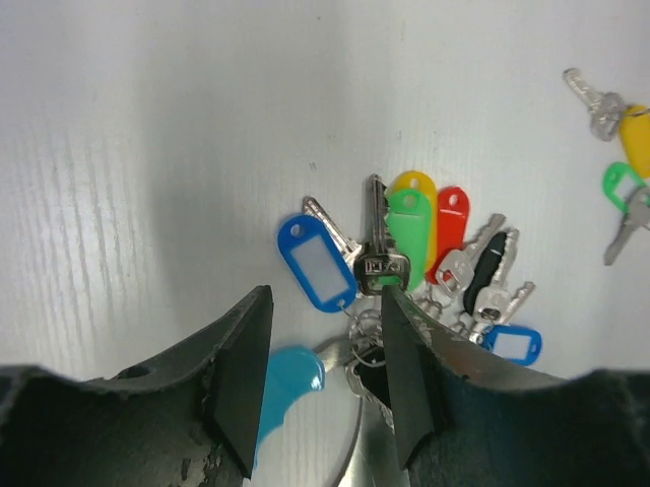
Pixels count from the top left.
(1) Is the silver key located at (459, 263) placed to the left of the hand? Reply YES or NO.
Solution: NO.
(2) In the picture, do the jaws of the gripper sit to the left or to the right of the green tag located at (409, 218)?
Solution: Left.
(3) Quick check: is the red tag located at (452, 198) to the right of the end effector? Reply YES or NO.
Solution: YES.
(4) In image coordinates, must the silver key move up or down to reach the yellow tag located at (413, 180)?
Solution: Up.
